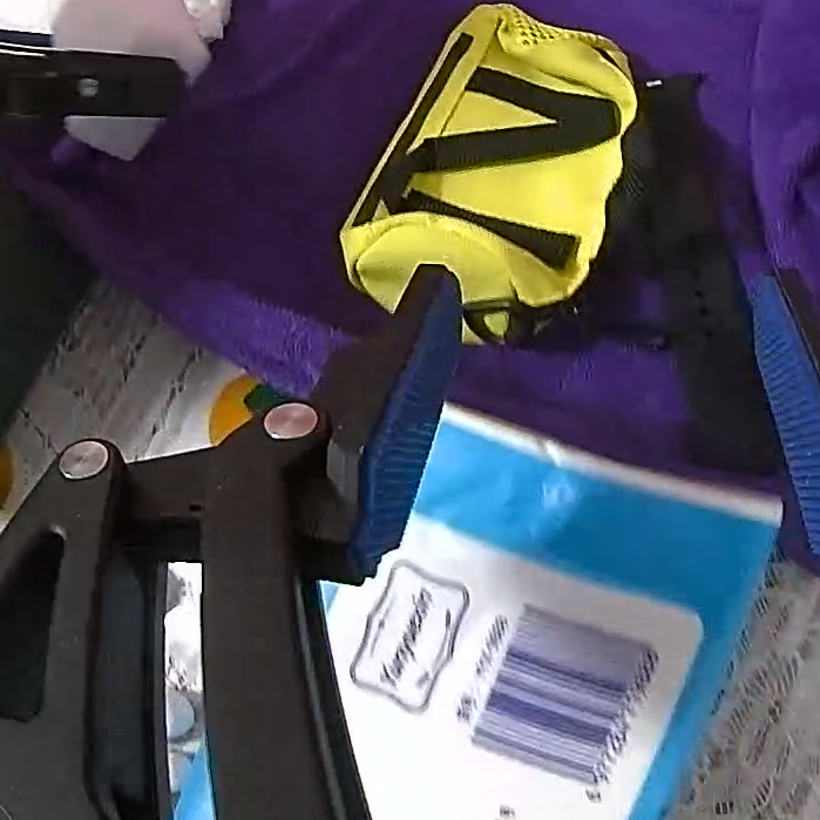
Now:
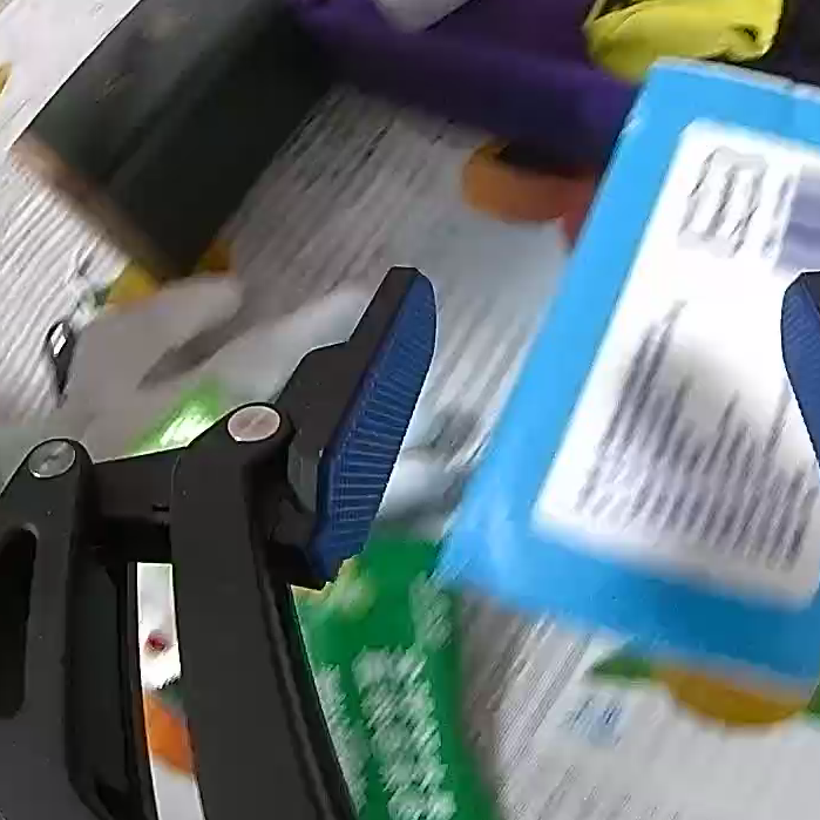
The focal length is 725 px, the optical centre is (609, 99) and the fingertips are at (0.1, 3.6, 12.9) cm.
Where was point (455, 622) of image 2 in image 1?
out of view
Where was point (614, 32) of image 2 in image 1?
[362, 255]
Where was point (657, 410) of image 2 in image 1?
out of view
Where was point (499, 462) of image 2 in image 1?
out of view
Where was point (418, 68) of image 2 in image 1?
[154, 287]
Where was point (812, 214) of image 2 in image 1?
[532, 678]
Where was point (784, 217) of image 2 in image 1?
[489, 678]
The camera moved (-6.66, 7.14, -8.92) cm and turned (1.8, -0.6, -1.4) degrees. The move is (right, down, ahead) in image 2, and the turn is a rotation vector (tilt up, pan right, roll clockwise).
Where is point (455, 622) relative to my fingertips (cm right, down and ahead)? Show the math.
Same point in image 1: out of view, so can't triangulate
Depth: about 15.0 cm
Right of the camera: about -4.0 cm
Down from the camera: about 13.7 cm
From the fingertips = (right, down, depth) - fingertips = (-4.0, 13.7, 15.0) - (0.1, 3.6, 12.9) = (-4.1, 10.1, 2.1) cm
Between the fingers? no
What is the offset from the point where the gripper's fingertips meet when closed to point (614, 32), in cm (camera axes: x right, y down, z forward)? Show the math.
Same point in image 1: (362, 255)
Lens distortion: significant, but it mostly cancels in the depth
Without the rotation = (362, 255) rotated by (-1.8, 0.6, 1.4) degrees = (365, 272)
Parallax in x = 365 - 614 = -249 px
Pixels from centre = 365 - 609 = -244 px
Depth = (focal length * move right - pixels from centre * move ahead) / parallax = (725 * (-6.66) - (-244) * (-8.92)) / (-249) = (-4828.5 - 2176.48) / (-249) = -7004.98 / (-249) = 28.1 cm
Right of the camera = (x - centre x) * depth / focal length = (614 - 609) * 28.1 / 725 = 0.2 cm
Down from the camera = (y - centre y) * depth / focal length = (32 - 99) * 28.1 / 725 = -2.6 cm
From the fingertips = (right, down, depth) - fingertips = (0.2, -2.6, 28.1) - (0.1, 3.6, 12.9) = (0.1, -6.2, 15.2) cm
Between the fingers? no
